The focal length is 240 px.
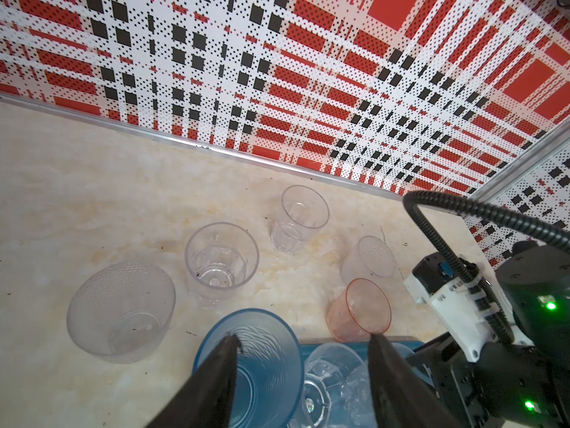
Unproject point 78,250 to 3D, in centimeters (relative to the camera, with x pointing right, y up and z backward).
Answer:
(-26.2, -4.4, -32.6)

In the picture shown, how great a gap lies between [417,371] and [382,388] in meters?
0.249

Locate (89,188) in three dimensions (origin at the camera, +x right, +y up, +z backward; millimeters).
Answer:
(-290, 36, -379)

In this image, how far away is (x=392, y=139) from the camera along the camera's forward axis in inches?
23.21

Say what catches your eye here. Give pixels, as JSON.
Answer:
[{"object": "blue glass", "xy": [270, 371]}]

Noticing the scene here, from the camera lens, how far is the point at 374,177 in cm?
68.3

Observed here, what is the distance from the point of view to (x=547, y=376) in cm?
16.2

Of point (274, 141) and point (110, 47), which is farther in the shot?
point (274, 141)

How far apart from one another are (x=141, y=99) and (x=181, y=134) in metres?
0.090

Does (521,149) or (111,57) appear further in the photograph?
(521,149)

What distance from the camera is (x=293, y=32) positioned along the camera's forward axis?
40.4 centimetres

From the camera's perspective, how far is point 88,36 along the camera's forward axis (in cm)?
39.5

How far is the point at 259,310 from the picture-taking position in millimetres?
209

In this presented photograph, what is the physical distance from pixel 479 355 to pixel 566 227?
2.023ft

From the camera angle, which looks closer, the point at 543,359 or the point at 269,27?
the point at 543,359

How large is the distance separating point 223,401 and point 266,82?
0.488 metres

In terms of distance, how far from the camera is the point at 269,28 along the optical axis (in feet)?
1.311

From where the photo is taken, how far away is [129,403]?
25.9 cm
